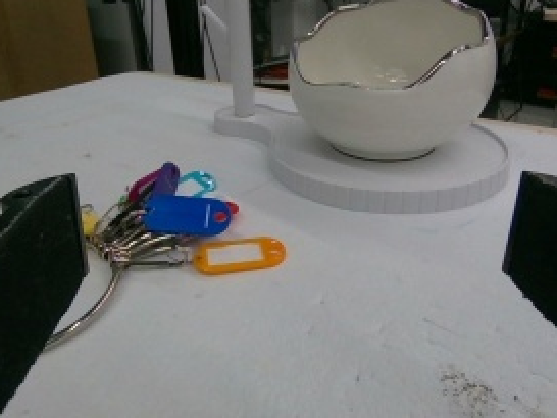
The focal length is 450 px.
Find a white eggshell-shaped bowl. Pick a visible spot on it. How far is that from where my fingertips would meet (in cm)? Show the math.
Where the fingertips would meet: at (281, 198), depth ~ 11.2 cm
White eggshell-shaped bowl: at (392, 64), depth ~ 34.6 cm
Forward = object depth - fingertip depth = 34.6 - 11.2 = 23.4 cm
Right of the fingertips ~ 10.6 cm
Down from the fingertips ~ -9.1 cm
Total distance = sqrt(forward**2 + right**2 + down**2) = sqrt(23.4**2 + 10.6**2 + (-9.1)**2) = 27.3 cm
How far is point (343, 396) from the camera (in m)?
0.145
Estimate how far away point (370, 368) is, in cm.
15.5
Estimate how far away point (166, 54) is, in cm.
150.7
